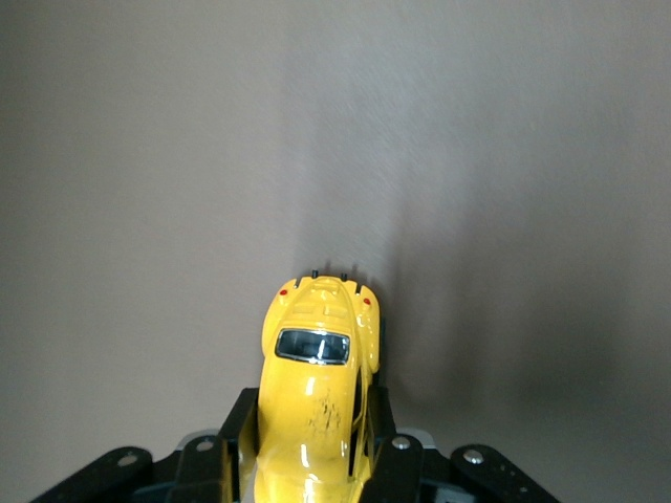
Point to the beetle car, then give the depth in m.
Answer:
[314, 403], 0.139 m

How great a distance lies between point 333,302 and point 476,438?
80 millimetres

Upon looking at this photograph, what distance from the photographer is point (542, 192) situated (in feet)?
0.482

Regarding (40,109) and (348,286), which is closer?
(348,286)

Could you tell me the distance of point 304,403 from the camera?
140 mm

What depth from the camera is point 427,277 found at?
0.158 m

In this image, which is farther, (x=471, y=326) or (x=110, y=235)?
(x=110, y=235)

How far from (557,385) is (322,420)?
0.090 m

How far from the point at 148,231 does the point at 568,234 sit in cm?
17.0

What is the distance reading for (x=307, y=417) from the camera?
5.46 inches

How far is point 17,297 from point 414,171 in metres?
0.196

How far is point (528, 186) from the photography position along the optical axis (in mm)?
147

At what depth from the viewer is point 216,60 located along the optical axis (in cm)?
16.4

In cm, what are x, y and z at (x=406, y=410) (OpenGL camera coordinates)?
(2.8, -6.3, -16.5)

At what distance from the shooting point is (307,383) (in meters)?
0.141

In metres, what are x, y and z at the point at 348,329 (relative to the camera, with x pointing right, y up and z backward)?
(0.004, -0.027, -0.147)

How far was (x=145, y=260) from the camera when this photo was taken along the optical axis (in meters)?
0.180

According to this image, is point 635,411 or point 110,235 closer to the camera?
point 635,411
